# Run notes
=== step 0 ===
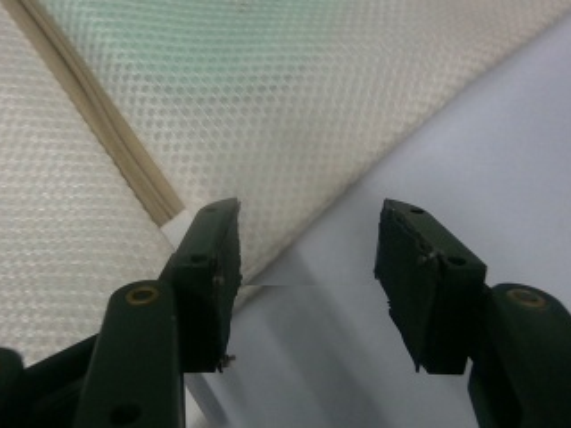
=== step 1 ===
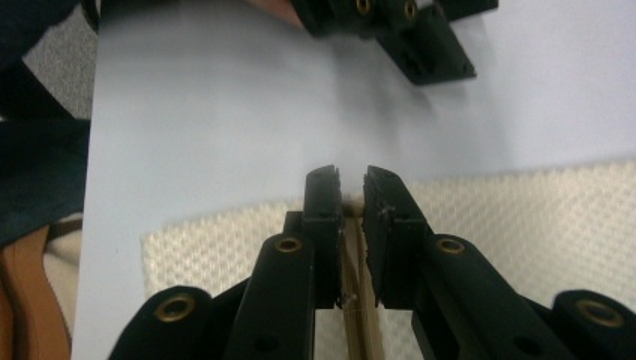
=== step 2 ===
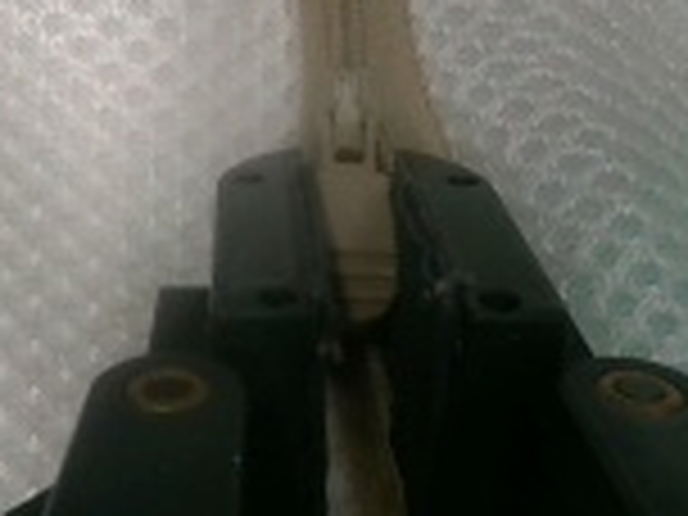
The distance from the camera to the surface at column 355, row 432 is 0.094 m.
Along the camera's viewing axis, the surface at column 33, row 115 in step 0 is 0.151 m out.
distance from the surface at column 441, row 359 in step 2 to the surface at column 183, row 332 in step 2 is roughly 0.021 m
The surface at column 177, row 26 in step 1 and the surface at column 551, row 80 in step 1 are 0.191 m apart.
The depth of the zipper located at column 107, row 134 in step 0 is 0.149 m.
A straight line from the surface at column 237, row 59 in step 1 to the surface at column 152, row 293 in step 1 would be 0.112 m long.
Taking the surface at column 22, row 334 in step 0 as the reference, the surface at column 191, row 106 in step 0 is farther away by 0.046 m.
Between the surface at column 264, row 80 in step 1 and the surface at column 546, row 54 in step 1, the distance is 0.145 m.
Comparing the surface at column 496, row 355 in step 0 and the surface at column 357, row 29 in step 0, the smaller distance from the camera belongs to the surface at column 496, row 355 in step 0.
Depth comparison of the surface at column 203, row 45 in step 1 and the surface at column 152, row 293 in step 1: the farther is the surface at column 203, row 45 in step 1.
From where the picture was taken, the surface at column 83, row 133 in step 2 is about 0.112 m away.
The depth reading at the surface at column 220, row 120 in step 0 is 0.151 m.
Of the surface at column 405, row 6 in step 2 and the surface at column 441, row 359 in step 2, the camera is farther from the surface at column 405, row 6 in step 2.
